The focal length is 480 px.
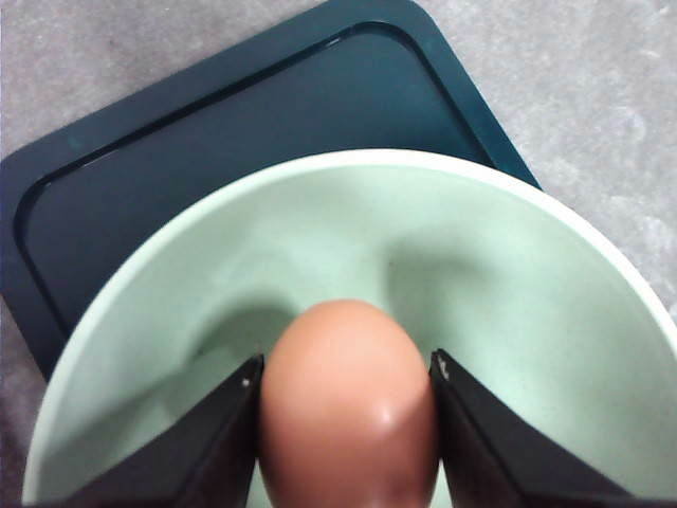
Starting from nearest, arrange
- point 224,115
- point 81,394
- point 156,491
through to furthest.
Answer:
point 156,491
point 81,394
point 224,115

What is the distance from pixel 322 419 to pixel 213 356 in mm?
46

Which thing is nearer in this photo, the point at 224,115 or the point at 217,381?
the point at 217,381

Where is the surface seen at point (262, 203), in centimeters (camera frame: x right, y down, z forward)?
(-1.9, -1.1, 10.4)

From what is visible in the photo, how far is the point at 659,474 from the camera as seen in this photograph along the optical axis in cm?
10.0

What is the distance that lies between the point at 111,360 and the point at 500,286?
93mm

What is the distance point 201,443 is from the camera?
8.4cm

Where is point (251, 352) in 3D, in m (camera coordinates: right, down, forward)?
(-0.029, 0.029, 0.140)

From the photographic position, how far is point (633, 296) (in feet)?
0.33

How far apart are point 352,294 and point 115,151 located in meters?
0.09

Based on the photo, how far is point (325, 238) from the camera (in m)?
0.12

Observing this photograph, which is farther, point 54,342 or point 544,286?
point 54,342

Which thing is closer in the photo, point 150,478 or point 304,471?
point 150,478

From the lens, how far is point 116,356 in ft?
0.33

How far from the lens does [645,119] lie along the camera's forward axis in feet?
0.58

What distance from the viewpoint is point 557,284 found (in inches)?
4.46

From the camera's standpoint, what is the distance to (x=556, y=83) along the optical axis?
0.18 m

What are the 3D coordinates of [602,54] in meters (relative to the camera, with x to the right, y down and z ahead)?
(0.093, -0.074, 0.180)

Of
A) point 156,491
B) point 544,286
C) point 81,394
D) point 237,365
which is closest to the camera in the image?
point 156,491

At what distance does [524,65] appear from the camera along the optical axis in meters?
0.18

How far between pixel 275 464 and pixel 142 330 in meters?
0.04

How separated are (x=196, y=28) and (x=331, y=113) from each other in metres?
0.06

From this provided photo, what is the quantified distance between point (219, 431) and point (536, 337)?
0.08 metres
